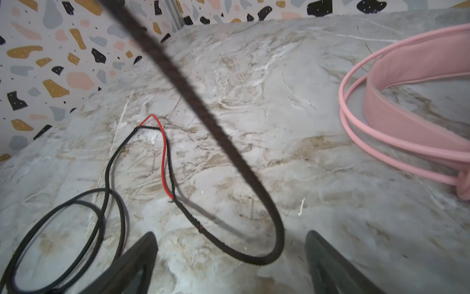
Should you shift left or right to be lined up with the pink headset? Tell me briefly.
Right for the pink headset.
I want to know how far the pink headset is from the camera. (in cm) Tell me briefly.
13.1 cm from the camera.
